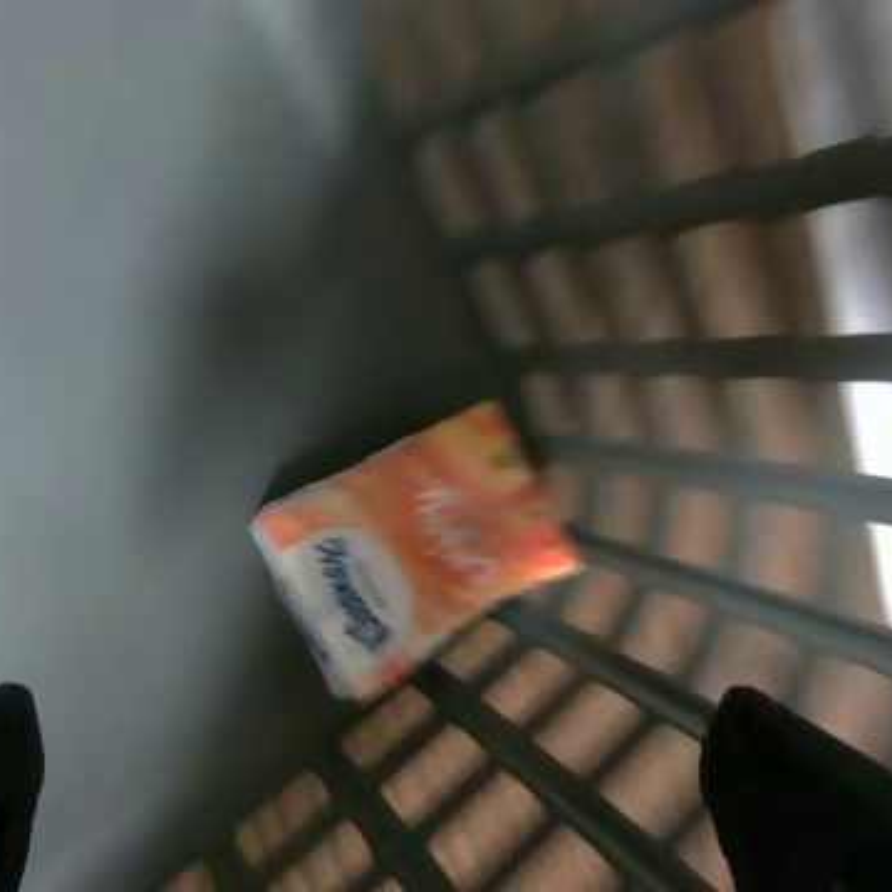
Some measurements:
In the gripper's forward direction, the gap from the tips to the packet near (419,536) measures 100 millimeters.
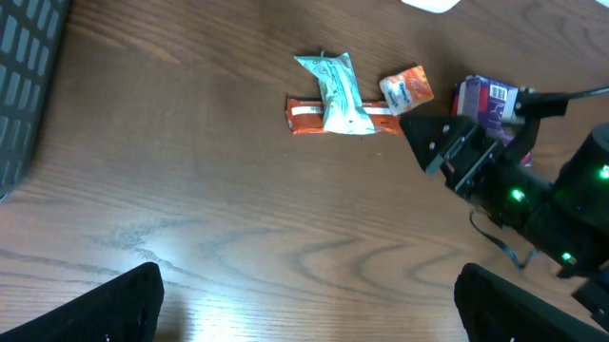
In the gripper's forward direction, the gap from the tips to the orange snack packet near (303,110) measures 325 millimeters.
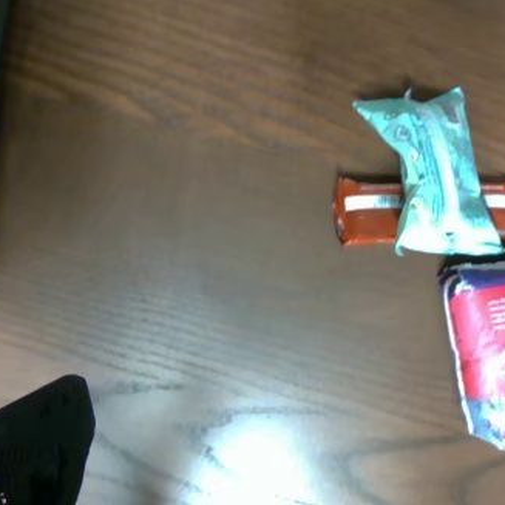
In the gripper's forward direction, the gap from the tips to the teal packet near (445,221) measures 216 millimeters.
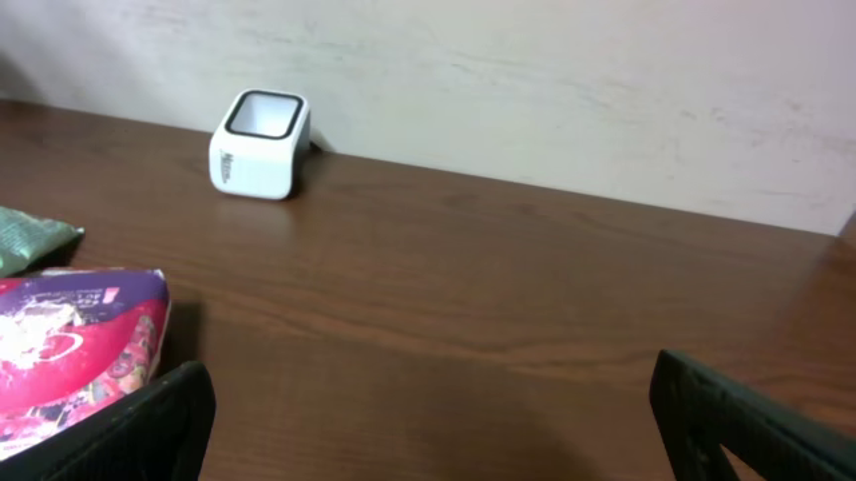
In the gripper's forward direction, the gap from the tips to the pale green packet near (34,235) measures 221 millimeters.
